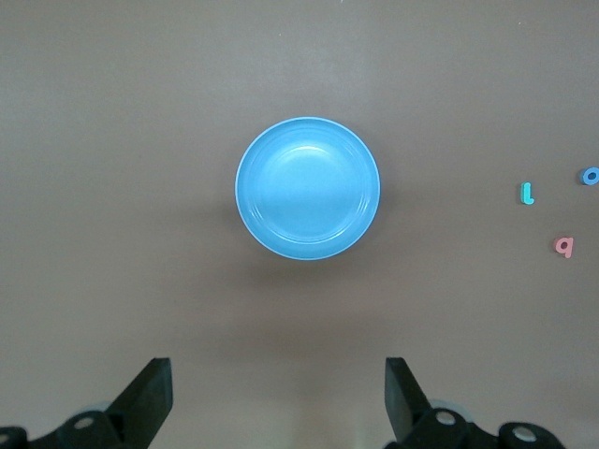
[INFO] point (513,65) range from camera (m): 0.477
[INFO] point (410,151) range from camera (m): 0.505
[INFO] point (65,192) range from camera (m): 0.515
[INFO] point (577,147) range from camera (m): 0.505
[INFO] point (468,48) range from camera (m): 0.472
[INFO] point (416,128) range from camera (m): 0.497
